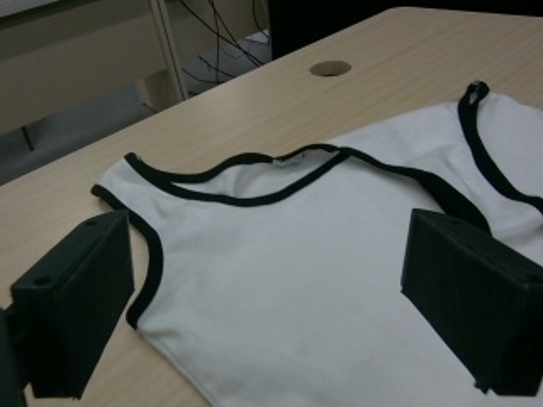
By what amount is the surface at (x=92, y=44) deeper than the surface at (x=375, y=362)?
A: 160.4 cm
B: 103.5 cm
Answer: B: 103.5 cm
Tell me the distance from the viewpoint to the surface at (x=209, y=219).
A: 26.8 cm
B: 7.3 cm
C: 14.0 cm
Answer: A: 26.8 cm
how far away is the neckline at (x=253, y=182) from the camera in this shot
A: 20.8 cm
B: 29.7 cm
Answer: B: 29.7 cm
What's the depth of the surface at (x=61, y=161) in this frame?
A: 19.5 cm
B: 35.7 cm
Answer: B: 35.7 cm
What depth does the camera see the surface at (x=162, y=241) at?
A: 5.8 cm
B: 12.1 cm
C: 25.5 cm
Answer: C: 25.5 cm
What's the z-distance of the surface at (x=34, y=107) from the camera?
A: 120.3 cm
B: 58.7 cm
C: 28.7 cm
Answer: A: 120.3 cm
Work out how far the surface at (x=90, y=78) is from the camera's viewpoint.
A: 186.7 cm
B: 127.2 cm
C: 402.7 cm
D: 274.2 cm
Answer: B: 127.2 cm
Give me the direct distance from the neckline at (x=253, y=182) to the surface at (x=162, y=241).
A: 8.8 cm
B: 3.5 cm
C: 5.5 cm
Answer: A: 8.8 cm
